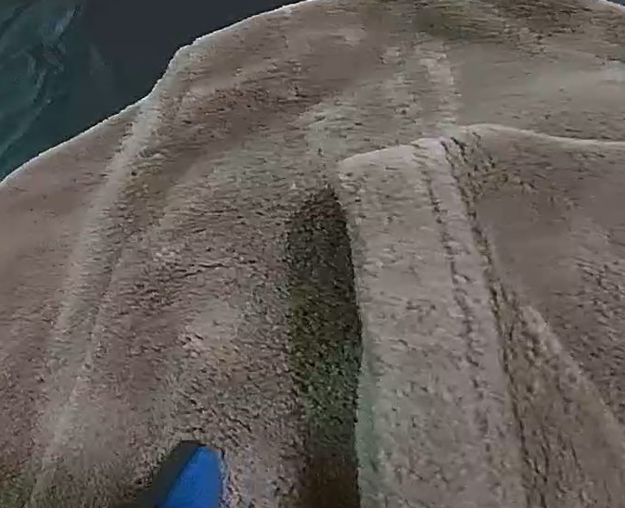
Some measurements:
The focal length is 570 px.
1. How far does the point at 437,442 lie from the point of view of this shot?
Approx. 9.9 centimeters
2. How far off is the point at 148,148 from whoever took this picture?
Approx. 18.2 centimeters
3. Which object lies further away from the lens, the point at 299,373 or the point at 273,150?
The point at 273,150
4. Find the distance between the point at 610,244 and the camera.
Approx. 12.9 centimeters
